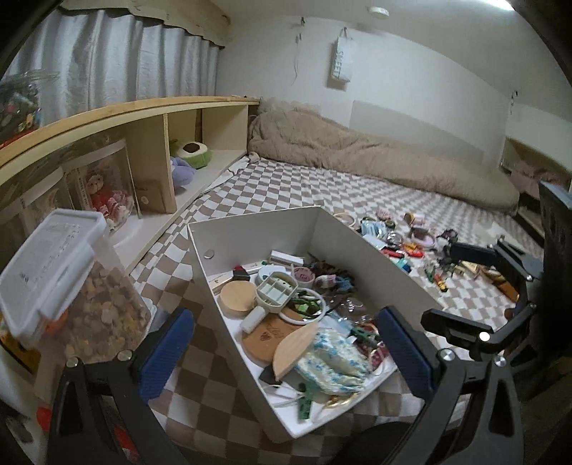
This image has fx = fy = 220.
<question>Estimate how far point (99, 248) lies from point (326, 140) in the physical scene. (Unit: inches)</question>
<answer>about 43.7 inches</answer>
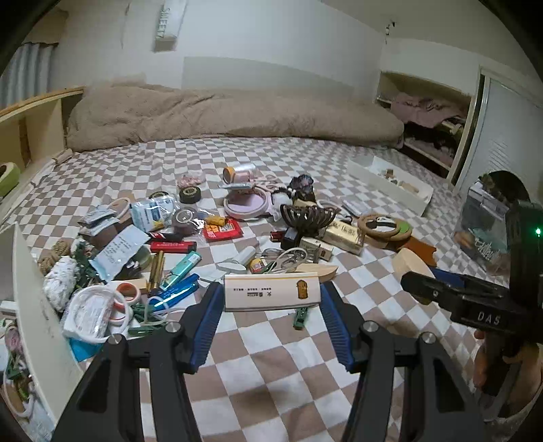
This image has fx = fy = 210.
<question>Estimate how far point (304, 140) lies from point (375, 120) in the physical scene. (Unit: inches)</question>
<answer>about 21.6 inches</answer>
